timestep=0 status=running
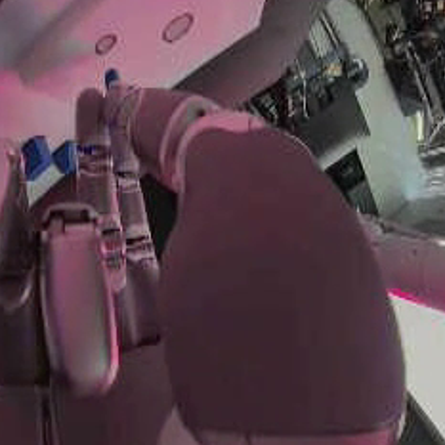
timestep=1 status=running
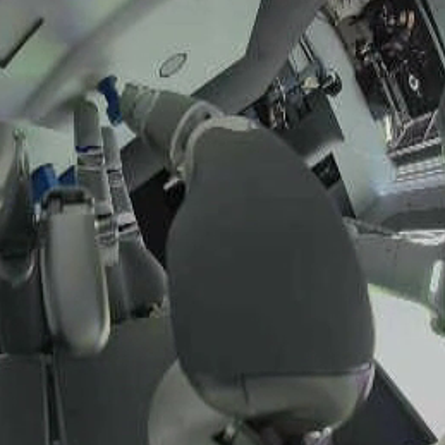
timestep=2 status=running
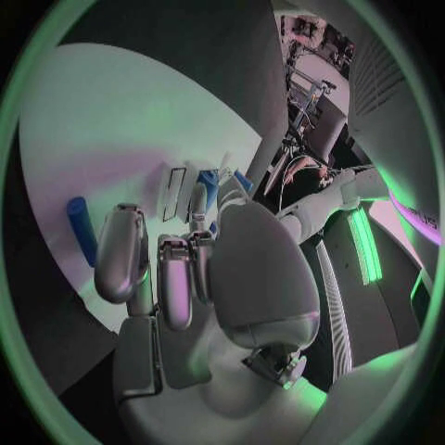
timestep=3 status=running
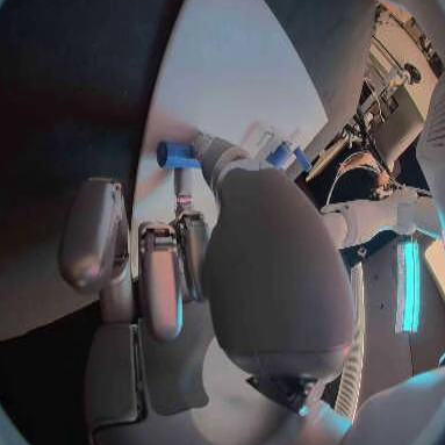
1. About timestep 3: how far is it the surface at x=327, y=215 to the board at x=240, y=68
Roughly 43.4 cm.
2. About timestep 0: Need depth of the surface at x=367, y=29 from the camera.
Approximately 225.5 cm.
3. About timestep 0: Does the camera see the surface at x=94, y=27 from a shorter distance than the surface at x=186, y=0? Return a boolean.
true
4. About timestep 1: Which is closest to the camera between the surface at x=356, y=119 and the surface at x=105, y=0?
The surface at x=105, y=0, it seems.
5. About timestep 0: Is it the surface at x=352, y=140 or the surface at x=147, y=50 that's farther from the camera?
That's the surface at x=352, y=140.
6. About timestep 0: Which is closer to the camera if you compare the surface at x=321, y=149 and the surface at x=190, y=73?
The surface at x=190, y=73, it seems.
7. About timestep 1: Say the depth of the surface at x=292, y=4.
Approximately 18.9 cm.
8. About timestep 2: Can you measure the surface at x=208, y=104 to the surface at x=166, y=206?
Estimated: 9.7 cm.
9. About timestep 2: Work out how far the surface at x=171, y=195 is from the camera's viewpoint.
Roughly 12.2 cm.
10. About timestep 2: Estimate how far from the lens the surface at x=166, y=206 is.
Its depth is about 12.6 cm.
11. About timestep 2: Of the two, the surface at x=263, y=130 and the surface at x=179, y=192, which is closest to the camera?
The surface at x=179, y=192 is closest.
